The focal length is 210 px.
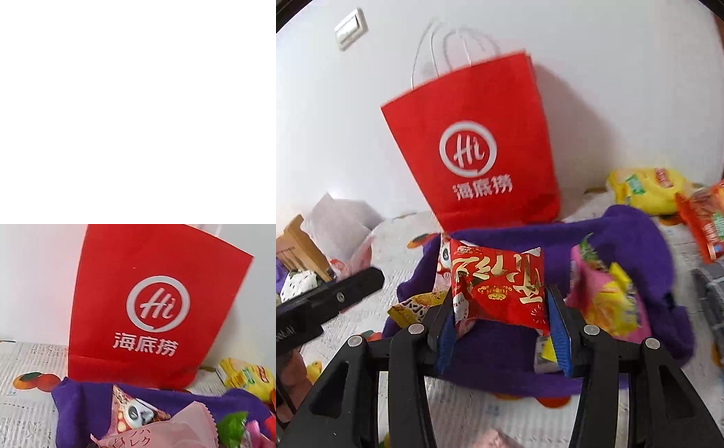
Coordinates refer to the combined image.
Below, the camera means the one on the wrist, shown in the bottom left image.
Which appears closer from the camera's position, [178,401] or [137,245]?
[137,245]

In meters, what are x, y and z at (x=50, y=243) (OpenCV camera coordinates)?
(-0.150, -0.169, 0.325)

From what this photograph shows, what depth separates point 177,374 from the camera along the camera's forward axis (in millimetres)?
358

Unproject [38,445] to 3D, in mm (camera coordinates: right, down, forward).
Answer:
(-126, 125, 215)

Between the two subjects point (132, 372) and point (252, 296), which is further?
point (252, 296)

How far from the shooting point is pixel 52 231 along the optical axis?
1.030 feet

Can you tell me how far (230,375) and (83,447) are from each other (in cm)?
34.5

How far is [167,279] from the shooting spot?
26.9 cm

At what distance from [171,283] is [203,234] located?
8.0 cm

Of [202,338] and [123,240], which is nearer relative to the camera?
[123,240]

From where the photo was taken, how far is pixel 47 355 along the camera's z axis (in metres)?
0.386

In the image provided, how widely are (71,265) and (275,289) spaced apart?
1.417ft

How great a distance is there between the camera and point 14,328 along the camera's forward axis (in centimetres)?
38.8

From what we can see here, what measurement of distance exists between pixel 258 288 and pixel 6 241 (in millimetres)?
505

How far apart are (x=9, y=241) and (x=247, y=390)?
53.7 centimetres

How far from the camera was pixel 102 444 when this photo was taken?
4.23 inches

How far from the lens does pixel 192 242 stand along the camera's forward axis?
9.77 inches

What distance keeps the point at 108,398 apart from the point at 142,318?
12.1cm

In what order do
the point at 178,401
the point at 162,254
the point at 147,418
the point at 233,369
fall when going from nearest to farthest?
the point at 147,418
the point at 162,254
the point at 178,401
the point at 233,369

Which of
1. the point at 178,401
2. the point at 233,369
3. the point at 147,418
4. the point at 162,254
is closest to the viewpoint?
the point at 147,418

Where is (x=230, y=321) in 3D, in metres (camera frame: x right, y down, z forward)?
(0.207, -0.042, 0.453)

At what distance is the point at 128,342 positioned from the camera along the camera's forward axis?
31.3 centimetres

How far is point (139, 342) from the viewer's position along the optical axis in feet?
1.032
